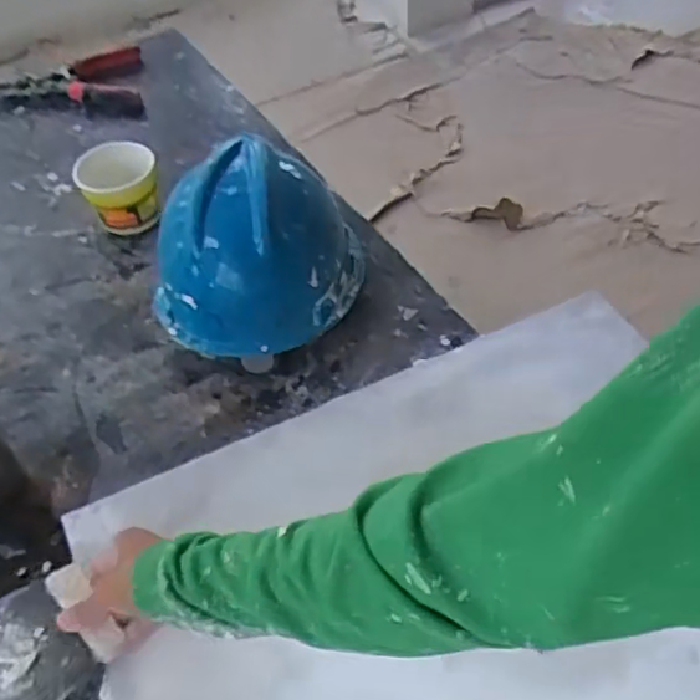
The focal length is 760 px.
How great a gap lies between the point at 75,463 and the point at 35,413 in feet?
0.268

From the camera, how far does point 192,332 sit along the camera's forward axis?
0.758 metres

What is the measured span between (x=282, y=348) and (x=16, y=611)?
0.326 m

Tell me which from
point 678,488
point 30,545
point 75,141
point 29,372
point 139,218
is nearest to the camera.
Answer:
point 678,488

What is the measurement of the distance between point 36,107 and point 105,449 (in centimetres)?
62.7

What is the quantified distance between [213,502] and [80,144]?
60.6 centimetres

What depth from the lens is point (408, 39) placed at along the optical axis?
266.0 cm

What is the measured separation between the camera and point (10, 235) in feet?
3.137

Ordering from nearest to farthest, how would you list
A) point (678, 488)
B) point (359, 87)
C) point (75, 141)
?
point (678, 488) < point (75, 141) < point (359, 87)

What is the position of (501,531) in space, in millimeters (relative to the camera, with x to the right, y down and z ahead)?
(74, 88, 360)

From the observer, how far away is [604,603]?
1.110ft

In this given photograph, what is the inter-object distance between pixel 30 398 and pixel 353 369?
0.334 meters

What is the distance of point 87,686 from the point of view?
1.941 ft

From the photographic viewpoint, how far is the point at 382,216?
2.053 metres

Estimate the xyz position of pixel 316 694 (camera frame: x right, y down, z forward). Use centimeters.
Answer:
(-2.6, 26.7, 57.6)

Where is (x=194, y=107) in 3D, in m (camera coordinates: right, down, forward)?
(-0.216, -0.337, 1.088)

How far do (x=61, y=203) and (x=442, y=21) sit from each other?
206.2cm

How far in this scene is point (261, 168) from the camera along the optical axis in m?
0.763

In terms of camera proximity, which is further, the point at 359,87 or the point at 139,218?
the point at 359,87

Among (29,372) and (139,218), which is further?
(139,218)

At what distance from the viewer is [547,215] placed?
206.3 centimetres

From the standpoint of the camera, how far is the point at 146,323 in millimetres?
854

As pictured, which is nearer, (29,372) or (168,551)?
(168,551)
